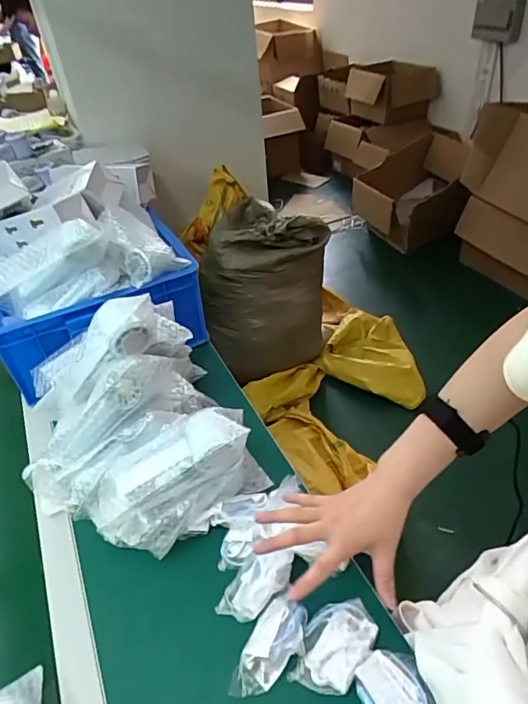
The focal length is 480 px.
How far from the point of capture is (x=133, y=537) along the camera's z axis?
0.550 m

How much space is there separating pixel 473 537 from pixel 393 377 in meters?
0.598

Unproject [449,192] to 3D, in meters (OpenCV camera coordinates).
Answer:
(0.833, -0.718, 2.160)

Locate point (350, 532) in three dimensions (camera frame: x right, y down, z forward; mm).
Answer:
(84, 176, 467)

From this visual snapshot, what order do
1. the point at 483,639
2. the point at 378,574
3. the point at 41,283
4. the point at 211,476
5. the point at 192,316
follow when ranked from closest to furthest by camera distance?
1. the point at 483,639
2. the point at 378,574
3. the point at 211,476
4. the point at 41,283
5. the point at 192,316

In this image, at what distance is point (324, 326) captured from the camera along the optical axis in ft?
6.663

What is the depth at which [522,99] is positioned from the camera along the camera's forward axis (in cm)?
200.6

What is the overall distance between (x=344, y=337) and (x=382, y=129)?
1.396 metres

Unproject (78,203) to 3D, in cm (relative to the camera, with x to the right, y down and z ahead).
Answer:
(-32.4, -26.0, 84.0)

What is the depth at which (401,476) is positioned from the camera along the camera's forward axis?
0.470 m

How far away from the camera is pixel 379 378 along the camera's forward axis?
5.749 ft

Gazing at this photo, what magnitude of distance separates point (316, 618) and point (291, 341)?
1.332 m

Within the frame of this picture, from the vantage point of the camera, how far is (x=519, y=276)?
1.898 meters

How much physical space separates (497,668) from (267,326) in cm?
140.8

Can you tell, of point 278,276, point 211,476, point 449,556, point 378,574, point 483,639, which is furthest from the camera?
point 278,276

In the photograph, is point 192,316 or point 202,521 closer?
point 202,521

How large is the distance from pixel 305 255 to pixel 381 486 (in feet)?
4.198

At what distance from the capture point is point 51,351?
761mm

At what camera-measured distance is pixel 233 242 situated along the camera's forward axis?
5.241ft

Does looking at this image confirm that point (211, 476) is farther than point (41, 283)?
No

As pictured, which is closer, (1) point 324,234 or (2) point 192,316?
(2) point 192,316

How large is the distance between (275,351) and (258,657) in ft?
4.408

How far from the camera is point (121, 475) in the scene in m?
0.594
